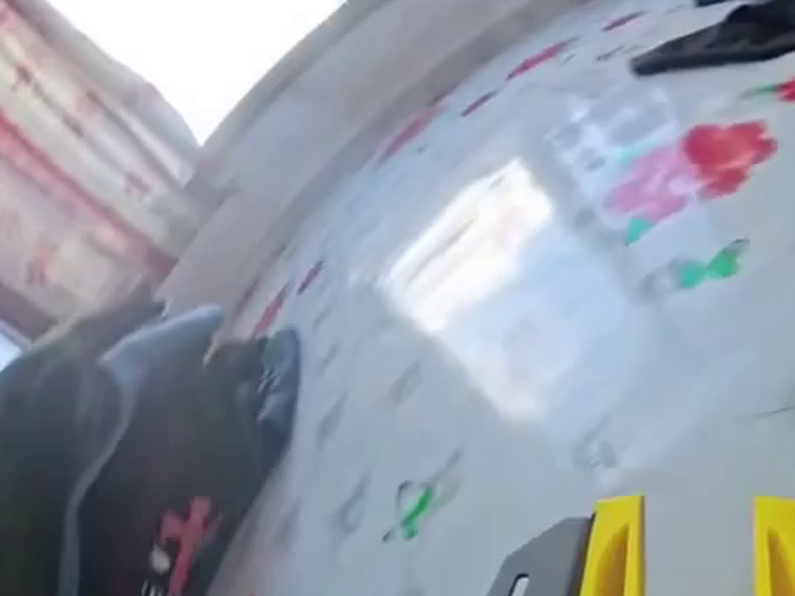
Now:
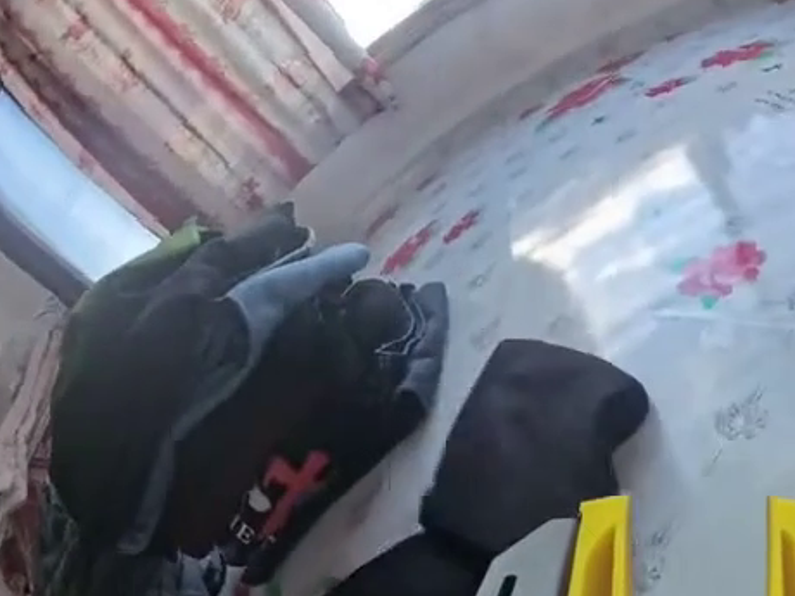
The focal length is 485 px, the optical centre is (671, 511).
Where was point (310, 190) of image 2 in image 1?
[174, 286]
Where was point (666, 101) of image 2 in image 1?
[478, 115]
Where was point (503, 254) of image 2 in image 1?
[342, 286]
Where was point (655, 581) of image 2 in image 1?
[465, 496]
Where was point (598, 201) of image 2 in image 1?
[417, 216]
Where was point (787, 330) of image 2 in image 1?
[561, 257]
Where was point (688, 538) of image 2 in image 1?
[488, 449]
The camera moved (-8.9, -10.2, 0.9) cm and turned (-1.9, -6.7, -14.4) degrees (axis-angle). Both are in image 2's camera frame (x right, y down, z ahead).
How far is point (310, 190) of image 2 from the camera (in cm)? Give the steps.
In image 1: (174, 286)
Lens distortion: too large to triangulate
Depth ≈ 107.1 cm
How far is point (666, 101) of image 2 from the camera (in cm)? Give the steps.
In image 1: (478, 115)
Lens distortion: too large to triangulate
Depth ≈ 75.5 cm
